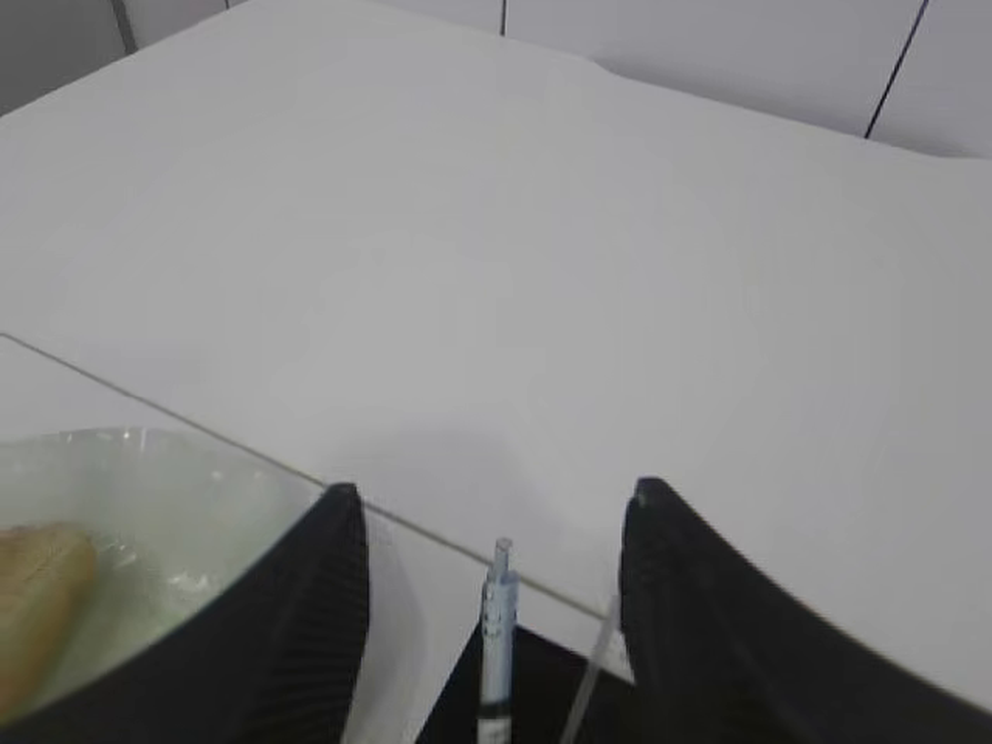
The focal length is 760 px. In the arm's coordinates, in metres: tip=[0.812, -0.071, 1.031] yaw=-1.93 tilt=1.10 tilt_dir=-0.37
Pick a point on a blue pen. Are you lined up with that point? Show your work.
Blue pen: at (496, 636)
Where the gripper would land, going straight down: (472, 729)
Error right in the picture ≈ 0.007 m
Error up in the picture ≈ 0.023 m
Picture right, in the arm's axes = (cos(yaw), sin(yaw)) = (cos(-1.93), sin(-1.93)) = (-0.352, -0.936)
Picture up, in the arm's axes = (-sin(yaw), cos(yaw)) = (0.936, -0.352)
Move = error right × picture right + error up × picture up = 0.007 × (-0.352, -0.936) + 0.023 × (0.936, -0.352) = (0.019, -0.015) m
Target = tip + move = (0.812, -0.071) + (0.019, -0.015) = (0.831, -0.086) m
Distance to move = √(0.019² + (-0.015)²) = 0.024 m
Lined up (within 0.02 m)? 0.024 ≥ 0.02, so no
